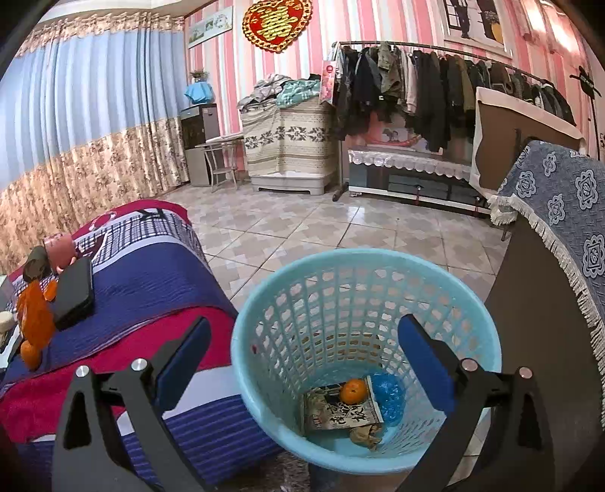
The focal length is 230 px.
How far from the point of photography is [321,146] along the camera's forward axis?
1743mm

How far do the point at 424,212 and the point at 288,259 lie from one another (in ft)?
3.697

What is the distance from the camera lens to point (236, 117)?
231.8 cm

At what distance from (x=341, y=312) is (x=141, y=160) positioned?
2820mm

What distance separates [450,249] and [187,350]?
1388 millimetres

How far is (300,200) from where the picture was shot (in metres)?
1.883

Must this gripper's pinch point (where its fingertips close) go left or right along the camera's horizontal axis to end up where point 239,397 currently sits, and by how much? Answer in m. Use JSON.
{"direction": "left", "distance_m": 0.047}

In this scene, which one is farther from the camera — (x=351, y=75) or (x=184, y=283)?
(x=351, y=75)

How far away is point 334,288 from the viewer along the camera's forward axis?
300mm

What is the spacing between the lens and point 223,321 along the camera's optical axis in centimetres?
22.0

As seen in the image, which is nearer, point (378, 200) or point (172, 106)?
point (378, 200)

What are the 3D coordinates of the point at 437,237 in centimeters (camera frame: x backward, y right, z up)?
(-126.5, 82.8, 6.9)

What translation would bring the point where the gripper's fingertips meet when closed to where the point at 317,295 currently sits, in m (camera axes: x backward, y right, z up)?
(-0.165, 0.018, -0.023)

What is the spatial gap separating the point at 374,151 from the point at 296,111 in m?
0.695

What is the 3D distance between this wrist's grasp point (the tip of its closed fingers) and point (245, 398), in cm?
7.8

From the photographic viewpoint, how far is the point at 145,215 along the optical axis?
419 millimetres

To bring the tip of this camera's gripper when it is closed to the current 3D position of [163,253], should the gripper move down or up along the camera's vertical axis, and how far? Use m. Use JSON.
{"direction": "up", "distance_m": 0.030}

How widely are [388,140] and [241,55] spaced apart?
73.55 inches

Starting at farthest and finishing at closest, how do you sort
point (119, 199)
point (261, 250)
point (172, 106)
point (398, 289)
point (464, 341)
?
point (172, 106), point (119, 199), point (261, 250), point (398, 289), point (464, 341)

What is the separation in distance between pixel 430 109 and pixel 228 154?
2077 mm

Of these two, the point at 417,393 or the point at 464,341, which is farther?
the point at 417,393

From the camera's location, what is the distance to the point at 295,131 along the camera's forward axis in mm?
1711

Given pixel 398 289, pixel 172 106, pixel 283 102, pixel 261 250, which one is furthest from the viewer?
pixel 172 106

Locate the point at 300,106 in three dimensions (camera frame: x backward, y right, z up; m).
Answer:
(-1.582, -0.025, 1.110)

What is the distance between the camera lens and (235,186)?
2380mm

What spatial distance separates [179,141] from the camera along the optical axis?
242.7 cm

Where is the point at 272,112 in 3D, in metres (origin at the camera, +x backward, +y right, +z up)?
(-1.679, -0.254, 1.118)
